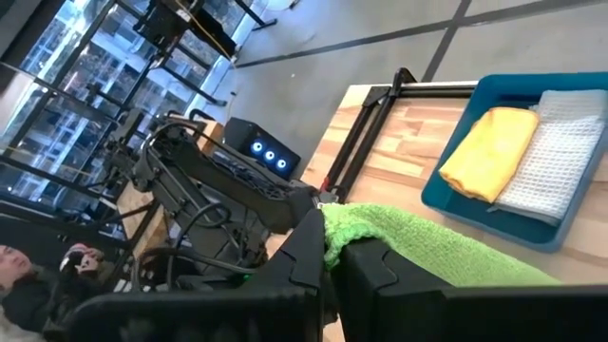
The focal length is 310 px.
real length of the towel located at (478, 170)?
About 15.8 centimeters.

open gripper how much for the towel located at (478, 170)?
I'd estimate 9.4 centimeters.

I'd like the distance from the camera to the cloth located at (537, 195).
Around 42.2 centimeters.

